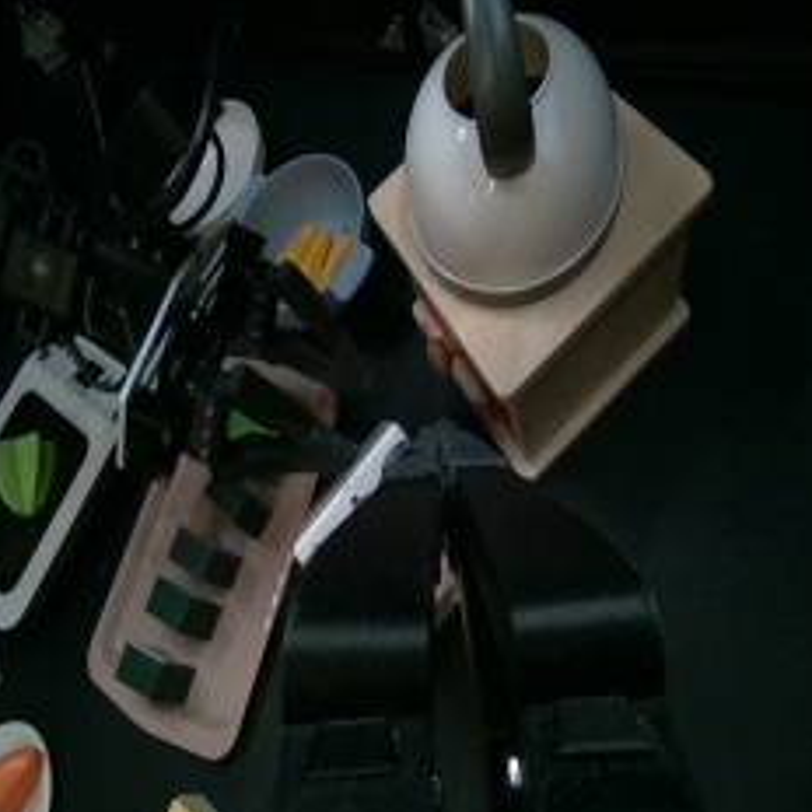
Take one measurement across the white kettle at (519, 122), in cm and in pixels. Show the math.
Real span: about 10.3 cm
Endpoints: (411, 122), (614, 122)
Span in pixels = 614 - 411 = 203 px
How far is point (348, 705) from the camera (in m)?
0.072
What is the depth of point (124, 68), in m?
0.721
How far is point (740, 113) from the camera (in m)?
0.430
